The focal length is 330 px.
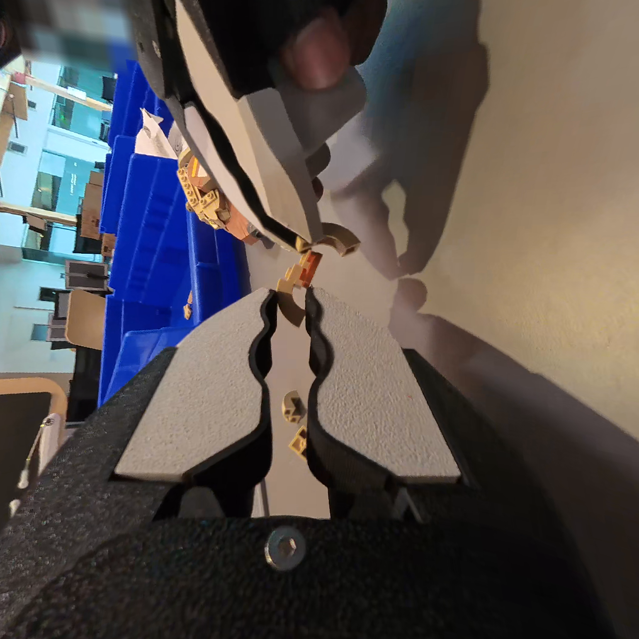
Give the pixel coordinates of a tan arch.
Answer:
[343,239]

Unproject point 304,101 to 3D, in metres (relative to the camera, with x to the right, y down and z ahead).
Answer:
(-0.007, -0.083, 0.127)

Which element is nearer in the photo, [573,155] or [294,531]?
[294,531]

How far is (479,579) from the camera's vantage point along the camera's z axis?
0.158ft

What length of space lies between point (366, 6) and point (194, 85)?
0.289 ft

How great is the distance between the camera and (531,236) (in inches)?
4.92

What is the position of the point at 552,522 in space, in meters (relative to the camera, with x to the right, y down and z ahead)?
(0.039, 0.034, 0.060)

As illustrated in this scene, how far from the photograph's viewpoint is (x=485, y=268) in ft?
0.450

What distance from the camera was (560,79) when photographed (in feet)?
0.403

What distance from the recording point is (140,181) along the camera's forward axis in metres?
0.354

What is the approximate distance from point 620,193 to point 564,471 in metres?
0.086

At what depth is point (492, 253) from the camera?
0.445 ft

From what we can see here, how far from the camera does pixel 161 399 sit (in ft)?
0.245

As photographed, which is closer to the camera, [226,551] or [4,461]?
[226,551]

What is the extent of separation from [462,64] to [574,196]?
0.275ft

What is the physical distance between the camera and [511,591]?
0.156 feet

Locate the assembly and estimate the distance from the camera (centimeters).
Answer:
(291, 310), 13.7 centimeters

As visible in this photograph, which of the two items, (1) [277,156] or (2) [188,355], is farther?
(1) [277,156]

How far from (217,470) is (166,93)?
0.568 ft
